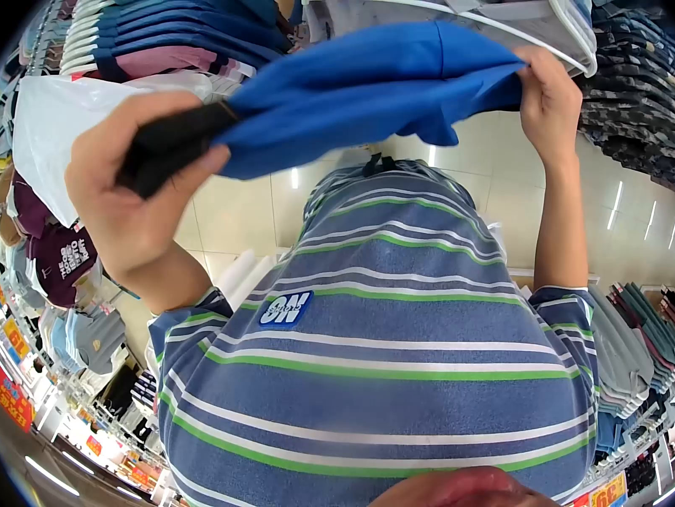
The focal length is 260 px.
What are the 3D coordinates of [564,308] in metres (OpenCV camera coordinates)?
(0.280, 0.067, 0.223)

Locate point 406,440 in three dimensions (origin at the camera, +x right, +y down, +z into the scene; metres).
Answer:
(0.042, 0.118, 0.128)

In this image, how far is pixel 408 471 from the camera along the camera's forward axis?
0.111m

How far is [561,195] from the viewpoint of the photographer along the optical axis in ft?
0.635

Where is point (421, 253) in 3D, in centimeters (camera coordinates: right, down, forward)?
(8.4, 0.0, 25.1)

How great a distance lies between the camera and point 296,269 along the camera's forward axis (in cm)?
27.4

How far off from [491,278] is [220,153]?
0.250 m

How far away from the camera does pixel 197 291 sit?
288 millimetres

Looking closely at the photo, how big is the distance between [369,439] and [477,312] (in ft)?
0.430

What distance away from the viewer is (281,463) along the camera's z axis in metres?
0.125

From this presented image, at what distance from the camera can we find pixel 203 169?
0.368ft

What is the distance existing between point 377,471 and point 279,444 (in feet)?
0.218

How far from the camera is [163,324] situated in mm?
258

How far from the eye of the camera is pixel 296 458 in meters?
0.127

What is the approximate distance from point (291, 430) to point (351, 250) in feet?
0.588

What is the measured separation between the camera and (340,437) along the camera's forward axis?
13.4 centimetres
